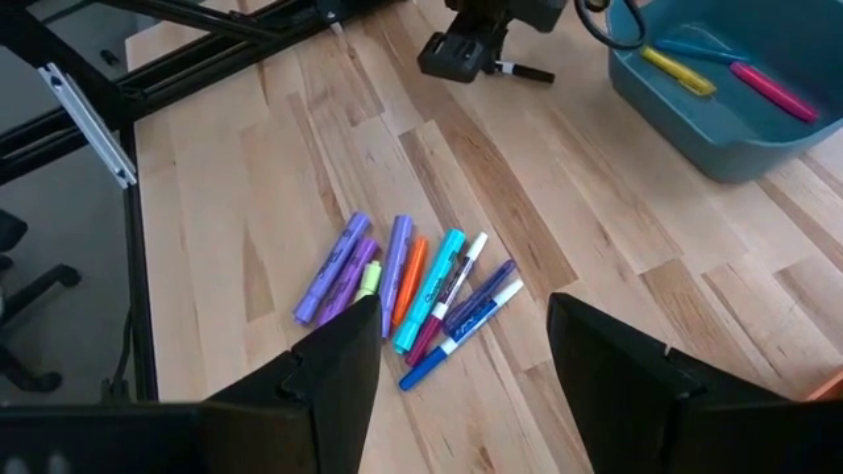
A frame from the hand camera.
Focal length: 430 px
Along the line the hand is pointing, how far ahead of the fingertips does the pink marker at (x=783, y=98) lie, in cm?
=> 31 cm along the approach axis.
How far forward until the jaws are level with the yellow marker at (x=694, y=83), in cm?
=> Roughly 35 cm.
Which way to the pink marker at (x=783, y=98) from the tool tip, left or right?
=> Right for the pink marker at (x=783, y=98).
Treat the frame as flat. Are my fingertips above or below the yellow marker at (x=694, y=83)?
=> In the frame, the fingertips are below the yellow marker at (x=694, y=83).
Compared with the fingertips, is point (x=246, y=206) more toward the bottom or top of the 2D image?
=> Point (x=246, y=206) is nearer the top of the 2D image than the fingertips.
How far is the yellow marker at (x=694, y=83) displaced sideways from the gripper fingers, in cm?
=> Roughly 25 cm right for the yellow marker at (x=694, y=83).
